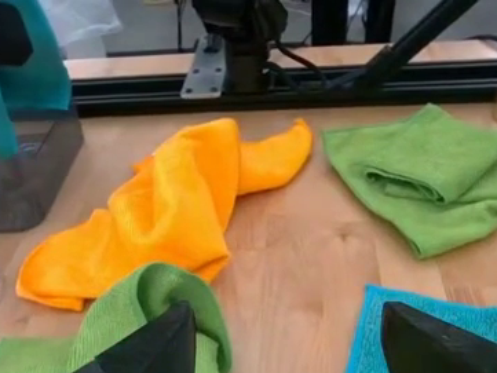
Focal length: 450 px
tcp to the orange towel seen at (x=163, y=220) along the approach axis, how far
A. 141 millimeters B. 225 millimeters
B. 225 millimeters
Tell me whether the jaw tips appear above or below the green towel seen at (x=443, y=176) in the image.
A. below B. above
A. below
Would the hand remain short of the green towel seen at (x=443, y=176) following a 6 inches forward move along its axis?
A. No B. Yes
B. Yes
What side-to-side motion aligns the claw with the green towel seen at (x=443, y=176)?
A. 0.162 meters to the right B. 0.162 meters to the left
A. 0.162 meters to the right
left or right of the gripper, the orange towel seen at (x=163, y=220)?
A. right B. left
B. left
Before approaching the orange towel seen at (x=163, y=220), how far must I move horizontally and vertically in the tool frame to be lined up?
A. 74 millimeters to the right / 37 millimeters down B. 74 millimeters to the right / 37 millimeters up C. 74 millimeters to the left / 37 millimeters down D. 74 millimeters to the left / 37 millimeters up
C. 74 millimeters to the left / 37 millimeters down
